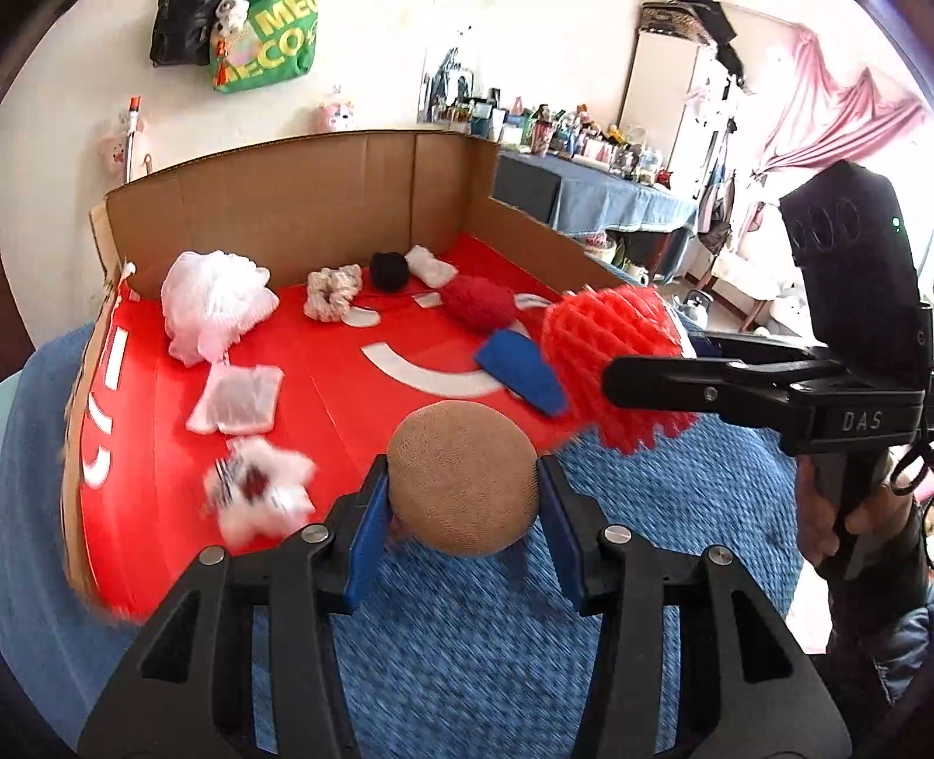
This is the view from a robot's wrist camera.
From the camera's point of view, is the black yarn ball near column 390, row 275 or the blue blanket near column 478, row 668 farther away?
The black yarn ball
